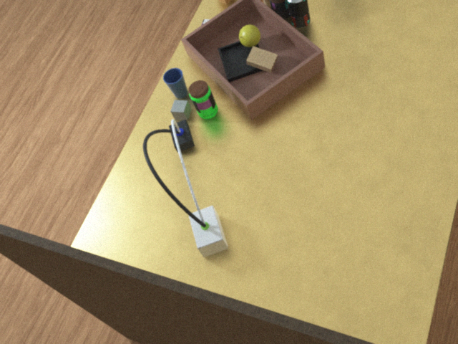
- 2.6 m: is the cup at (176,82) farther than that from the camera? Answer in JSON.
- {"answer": false}
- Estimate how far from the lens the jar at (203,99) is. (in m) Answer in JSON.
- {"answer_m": 1.71}
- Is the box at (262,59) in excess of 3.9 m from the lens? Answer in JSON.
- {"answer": false}
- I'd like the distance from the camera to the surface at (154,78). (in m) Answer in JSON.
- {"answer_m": 2.81}
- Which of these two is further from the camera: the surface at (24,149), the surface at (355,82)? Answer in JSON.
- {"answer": "surface at (24,149)"}
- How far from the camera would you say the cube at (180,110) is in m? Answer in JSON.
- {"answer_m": 1.79}
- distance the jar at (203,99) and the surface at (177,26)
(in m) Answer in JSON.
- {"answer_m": 1.39}
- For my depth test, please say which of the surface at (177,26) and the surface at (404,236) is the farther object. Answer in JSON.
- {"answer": "surface at (177,26)"}
